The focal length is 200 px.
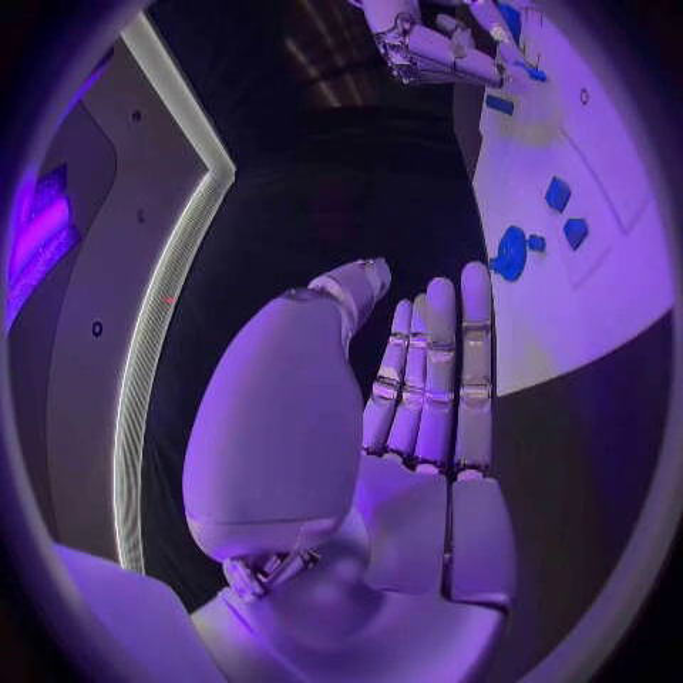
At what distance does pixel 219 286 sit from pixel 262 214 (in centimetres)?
47.8

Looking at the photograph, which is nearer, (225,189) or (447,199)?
(447,199)

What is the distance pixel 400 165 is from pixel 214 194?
1.632 m

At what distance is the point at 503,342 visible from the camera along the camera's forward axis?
0.749 ft

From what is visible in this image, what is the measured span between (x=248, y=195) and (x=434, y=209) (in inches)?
53.31

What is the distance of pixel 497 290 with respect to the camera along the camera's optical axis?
25.4 centimetres

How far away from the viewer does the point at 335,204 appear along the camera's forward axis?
3.147 ft

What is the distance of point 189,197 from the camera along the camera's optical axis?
119.3 centimetres

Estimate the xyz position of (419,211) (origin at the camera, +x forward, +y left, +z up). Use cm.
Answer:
(82.0, -37.6, 51.2)

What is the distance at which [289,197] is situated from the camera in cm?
108.3

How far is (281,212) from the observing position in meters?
1.063

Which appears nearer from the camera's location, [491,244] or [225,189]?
[491,244]

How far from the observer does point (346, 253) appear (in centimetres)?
85.6

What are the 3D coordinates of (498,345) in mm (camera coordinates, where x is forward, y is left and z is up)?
(242, -246, -6)

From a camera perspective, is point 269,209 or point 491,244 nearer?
point 491,244

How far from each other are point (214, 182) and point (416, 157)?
1.751 meters

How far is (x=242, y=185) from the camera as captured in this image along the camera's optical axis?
4.399ft
